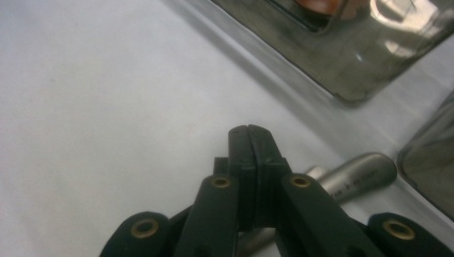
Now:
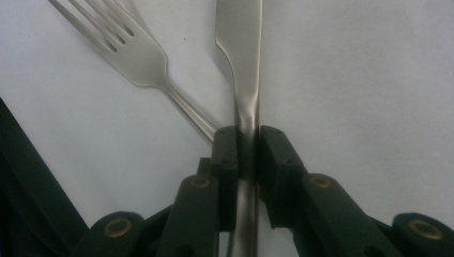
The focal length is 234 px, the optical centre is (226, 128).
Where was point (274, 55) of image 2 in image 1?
out of view
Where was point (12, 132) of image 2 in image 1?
out of view
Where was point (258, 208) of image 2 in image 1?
moved
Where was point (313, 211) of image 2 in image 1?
on the gripper
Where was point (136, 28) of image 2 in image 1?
out of view
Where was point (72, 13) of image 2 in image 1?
out of view
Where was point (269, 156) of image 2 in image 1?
on the gripper
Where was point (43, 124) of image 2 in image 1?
out of view
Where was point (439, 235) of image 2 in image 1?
on the gripper
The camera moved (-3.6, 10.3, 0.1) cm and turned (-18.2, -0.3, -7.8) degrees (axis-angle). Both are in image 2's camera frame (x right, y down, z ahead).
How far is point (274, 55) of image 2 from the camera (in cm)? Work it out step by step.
Same point in image 1: out of view, so can't triangulate
Depth ≈ 11.9 cm
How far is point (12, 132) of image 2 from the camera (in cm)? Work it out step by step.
Same point in image 1: out of view, so can't triangulate
Depth ≈ 12.2 cm
